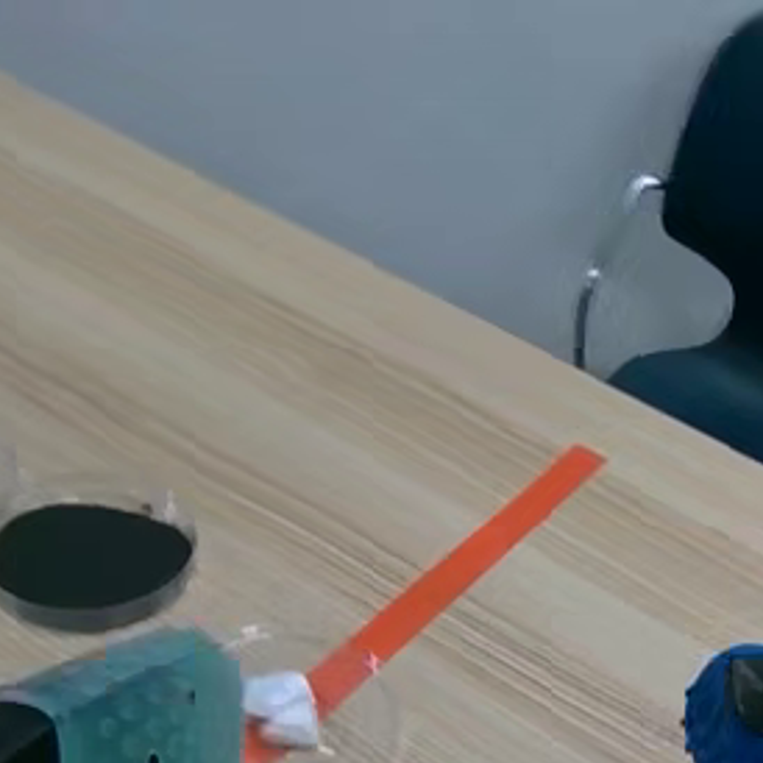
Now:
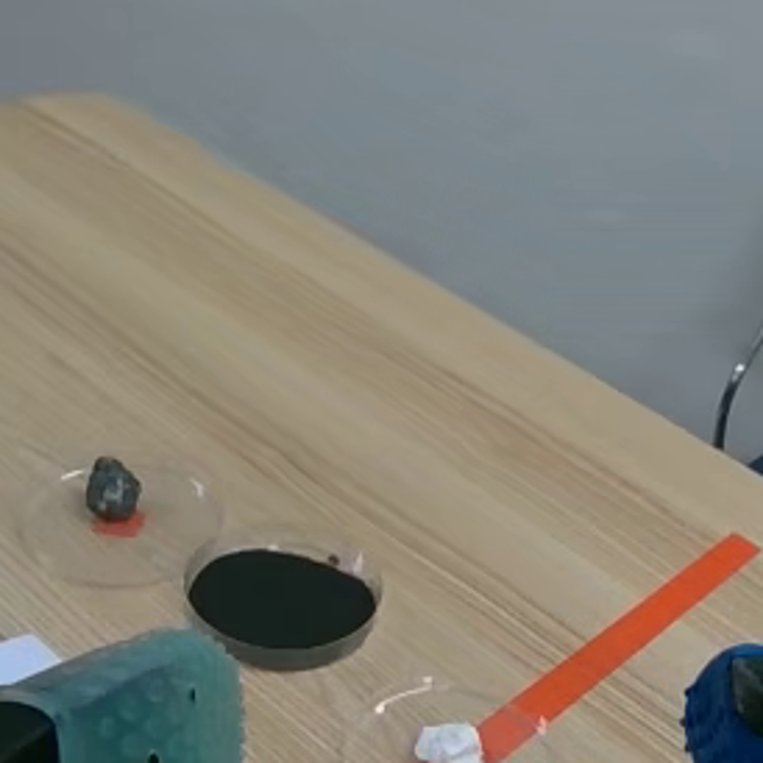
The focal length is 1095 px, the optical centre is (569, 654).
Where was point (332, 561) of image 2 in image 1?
[145, 510]
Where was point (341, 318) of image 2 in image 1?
[144, 245]
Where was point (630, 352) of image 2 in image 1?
[485, 263]
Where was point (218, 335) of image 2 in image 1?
[6, 272]
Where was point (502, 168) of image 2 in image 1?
[329, 73]
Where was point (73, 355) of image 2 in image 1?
out of view
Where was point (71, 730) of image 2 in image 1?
on the gripper
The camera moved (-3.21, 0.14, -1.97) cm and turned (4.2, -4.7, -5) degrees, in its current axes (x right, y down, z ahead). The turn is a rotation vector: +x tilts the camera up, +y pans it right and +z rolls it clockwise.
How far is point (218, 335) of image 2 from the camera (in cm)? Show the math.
Match in image 1: (6, 272)
Lens distortion: too large to triangulate
Estimated depth ≈ 65.5 cm
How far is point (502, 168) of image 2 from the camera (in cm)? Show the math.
Match in image 1: (329, 73)
Lens distortion: too large to triangulate
Estimated depth ≈ 122.1 cm
